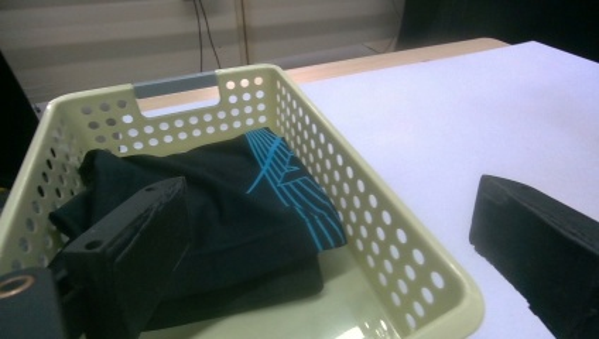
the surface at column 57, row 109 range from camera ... 25.9 cm.
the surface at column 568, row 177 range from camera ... 32.6 cm.
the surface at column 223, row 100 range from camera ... 32.5 cm.
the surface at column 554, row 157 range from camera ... 35.2 cm.
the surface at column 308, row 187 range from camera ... 25.1 cm.
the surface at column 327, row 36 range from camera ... 166.9 cm.
